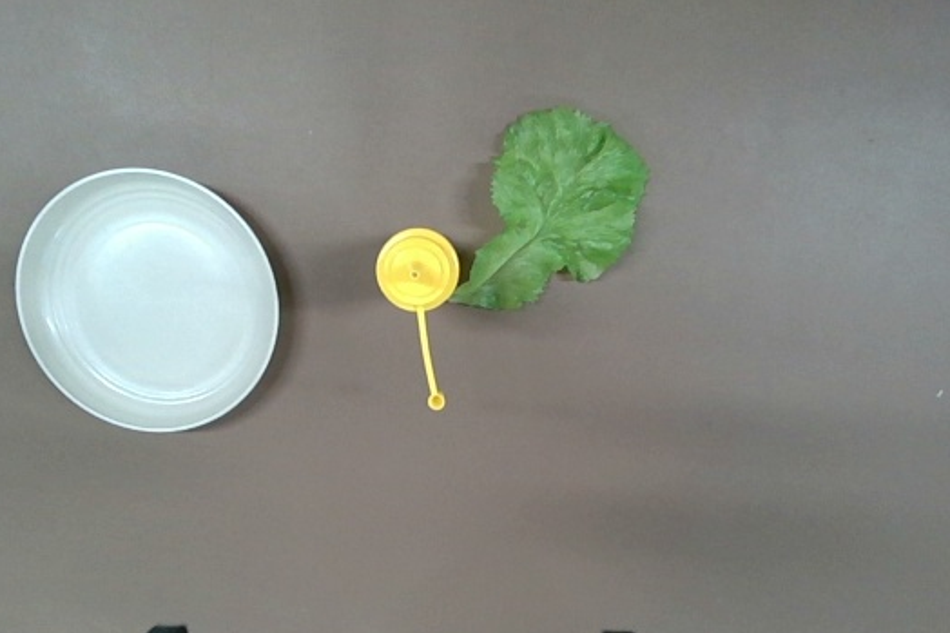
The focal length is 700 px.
The width across the leaf works out to 105 millimeters.
